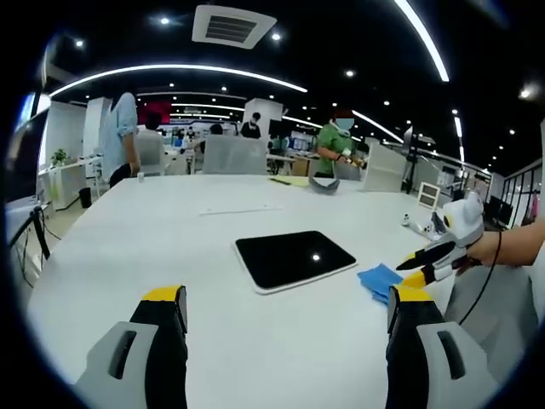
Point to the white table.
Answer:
(128, 247)

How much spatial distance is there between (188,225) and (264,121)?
5.771 meters

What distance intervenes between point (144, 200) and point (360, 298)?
2.332 feet

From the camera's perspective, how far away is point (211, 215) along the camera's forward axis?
1.636 feet

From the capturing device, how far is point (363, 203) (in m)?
0.894

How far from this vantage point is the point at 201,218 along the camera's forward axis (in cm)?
47.0

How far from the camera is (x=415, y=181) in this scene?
522.3 centimetres

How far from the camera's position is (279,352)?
0.164 m

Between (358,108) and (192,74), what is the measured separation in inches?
199.92

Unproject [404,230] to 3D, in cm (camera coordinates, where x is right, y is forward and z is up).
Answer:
(48.3, 59.6, -8.7)

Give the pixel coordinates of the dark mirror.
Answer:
(295, 258)

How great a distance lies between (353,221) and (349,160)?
109.5cm

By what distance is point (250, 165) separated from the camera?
4.038 feet

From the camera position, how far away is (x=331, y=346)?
175 millimetres

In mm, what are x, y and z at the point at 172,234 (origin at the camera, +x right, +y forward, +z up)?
(-258, 363, -61)

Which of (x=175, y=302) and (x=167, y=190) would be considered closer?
(x=175, y=302)

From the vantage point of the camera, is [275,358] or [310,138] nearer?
[275,358]

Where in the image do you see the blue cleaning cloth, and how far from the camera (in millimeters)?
[381,279], 299 millimeters

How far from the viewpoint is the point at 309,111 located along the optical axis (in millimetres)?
5819

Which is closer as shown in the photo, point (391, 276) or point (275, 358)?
point (275, 358)
